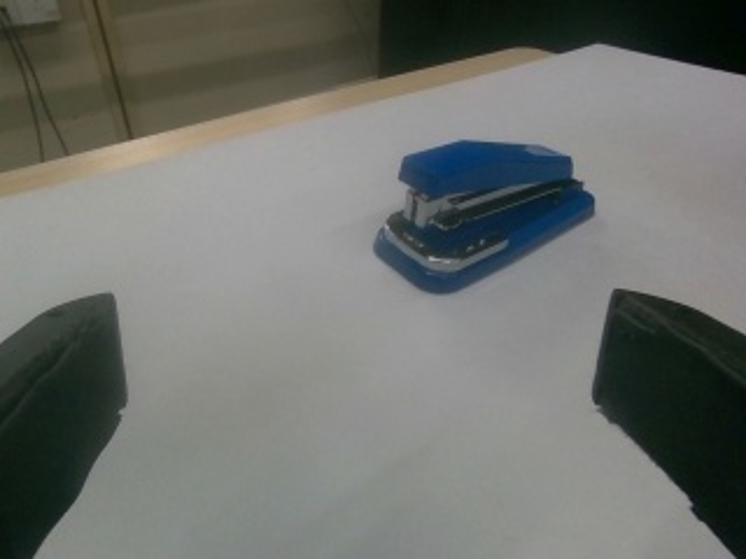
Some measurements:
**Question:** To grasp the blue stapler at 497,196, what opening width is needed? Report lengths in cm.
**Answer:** 6.8

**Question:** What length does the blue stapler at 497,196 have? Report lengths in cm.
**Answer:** 11.1

